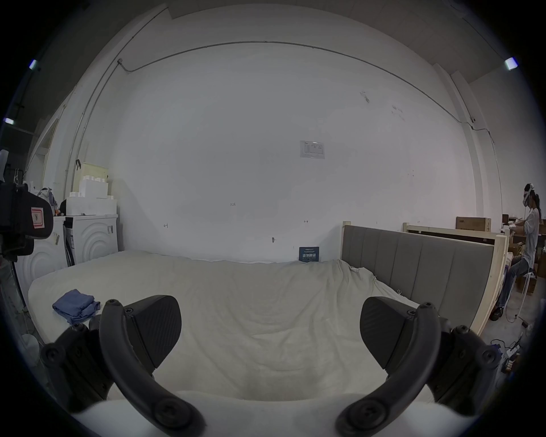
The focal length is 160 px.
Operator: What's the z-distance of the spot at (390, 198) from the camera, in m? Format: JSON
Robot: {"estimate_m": 1.395}
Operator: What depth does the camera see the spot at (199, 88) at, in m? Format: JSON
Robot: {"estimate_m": 1.222}
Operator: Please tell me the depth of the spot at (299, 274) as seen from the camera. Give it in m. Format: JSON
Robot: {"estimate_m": 0.959}
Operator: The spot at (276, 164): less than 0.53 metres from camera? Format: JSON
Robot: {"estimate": false}
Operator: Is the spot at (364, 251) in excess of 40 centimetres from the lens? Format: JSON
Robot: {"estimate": true}
